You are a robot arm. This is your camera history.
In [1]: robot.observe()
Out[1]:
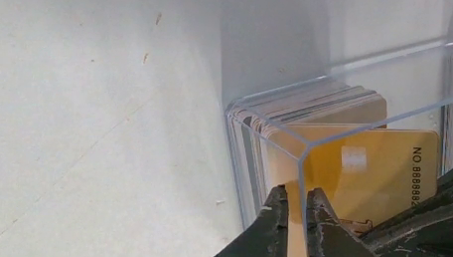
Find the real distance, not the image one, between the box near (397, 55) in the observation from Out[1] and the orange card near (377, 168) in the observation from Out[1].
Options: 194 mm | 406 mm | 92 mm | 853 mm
92 mm

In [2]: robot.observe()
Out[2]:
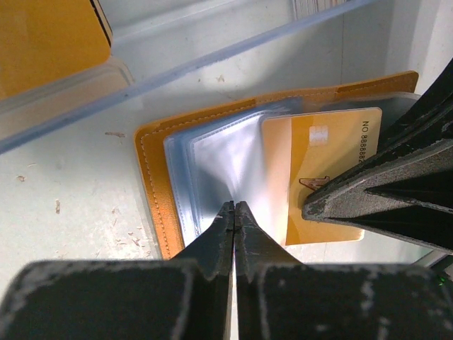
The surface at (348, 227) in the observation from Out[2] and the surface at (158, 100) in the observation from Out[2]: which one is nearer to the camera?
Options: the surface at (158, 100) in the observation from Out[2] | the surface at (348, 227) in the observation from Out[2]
the surface at (158, 100) in the observation from Out[2]

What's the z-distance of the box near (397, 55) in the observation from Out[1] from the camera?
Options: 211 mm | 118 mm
211 mm

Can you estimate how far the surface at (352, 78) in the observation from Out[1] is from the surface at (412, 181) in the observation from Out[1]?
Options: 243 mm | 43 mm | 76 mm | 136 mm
76 mm

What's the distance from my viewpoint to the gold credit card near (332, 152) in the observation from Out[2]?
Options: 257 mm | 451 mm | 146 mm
146 mm

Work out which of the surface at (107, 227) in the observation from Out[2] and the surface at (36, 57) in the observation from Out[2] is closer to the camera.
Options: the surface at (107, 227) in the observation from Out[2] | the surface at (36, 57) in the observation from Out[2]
the surface at (36, 57) in the observation from Out[2]

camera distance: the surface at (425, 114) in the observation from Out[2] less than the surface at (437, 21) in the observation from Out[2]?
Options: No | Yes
Yes

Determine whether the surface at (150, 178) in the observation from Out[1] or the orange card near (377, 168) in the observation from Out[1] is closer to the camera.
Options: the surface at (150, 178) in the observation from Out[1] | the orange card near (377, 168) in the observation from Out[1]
the orange card near (377, 168) in the observation from Out[1]

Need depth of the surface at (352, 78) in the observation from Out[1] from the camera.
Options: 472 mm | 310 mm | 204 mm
204 mm

